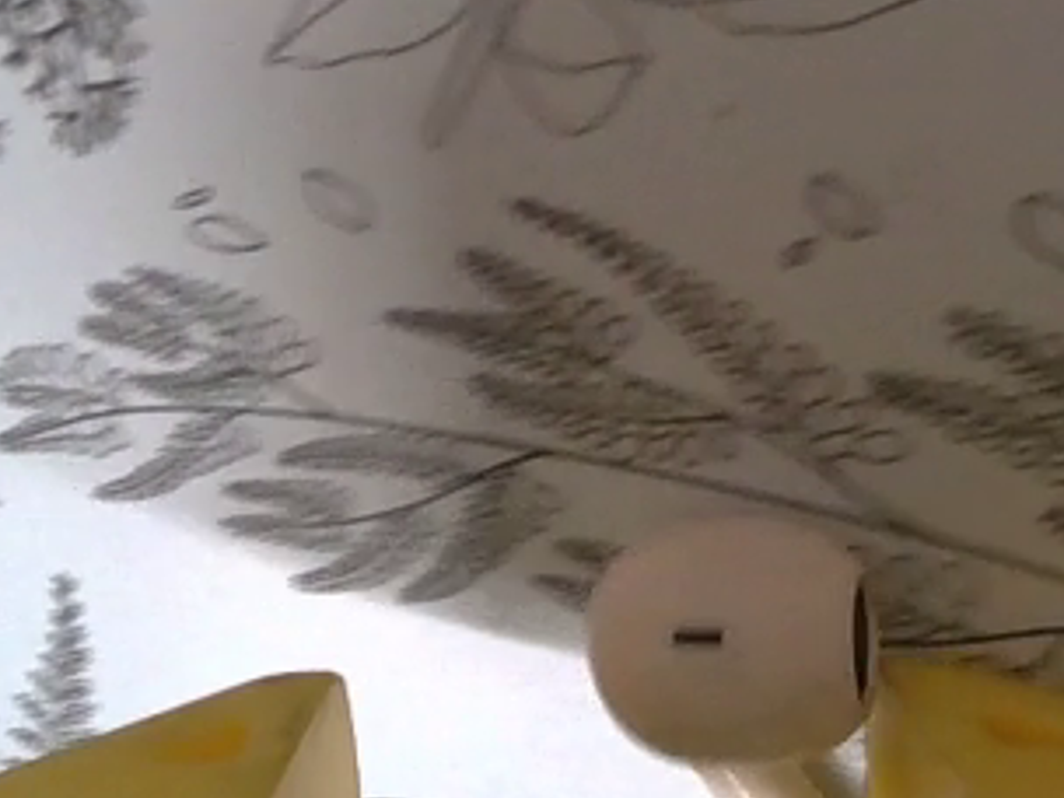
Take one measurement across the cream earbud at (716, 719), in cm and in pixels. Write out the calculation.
Physical size ≈ 1.6 cm
Endpoints: (617, 719), (862, 719)
Apparent size = 862 − 617 = 245 px
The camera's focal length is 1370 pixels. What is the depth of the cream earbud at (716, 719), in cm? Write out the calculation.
Depth = focal length × physical size ÷ apparent size = 1370 × 1.6 ÷ 245 = 8.9 cm
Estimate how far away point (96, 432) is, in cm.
11.0
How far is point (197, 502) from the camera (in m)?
0.108
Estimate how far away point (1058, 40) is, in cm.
7.5
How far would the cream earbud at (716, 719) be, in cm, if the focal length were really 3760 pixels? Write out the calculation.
Depth = focal length × physical size ÷ apparent size = 3760 × 1.6 ÷ 245 = 24.6 cm
